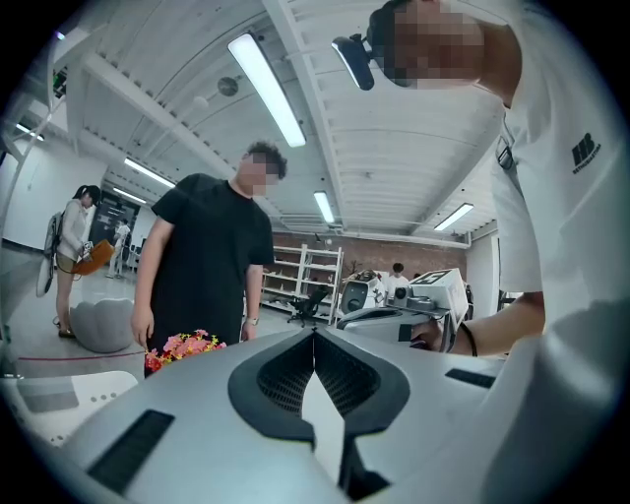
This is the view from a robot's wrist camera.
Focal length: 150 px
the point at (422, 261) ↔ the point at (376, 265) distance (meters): 1.46
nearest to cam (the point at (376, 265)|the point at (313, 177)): point at (313, 177)
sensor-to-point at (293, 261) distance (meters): 4.72
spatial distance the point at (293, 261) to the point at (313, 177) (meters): 2.73
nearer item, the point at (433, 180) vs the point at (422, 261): point at (433, 180)
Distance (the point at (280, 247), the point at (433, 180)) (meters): 4.29
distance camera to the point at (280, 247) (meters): 4.72
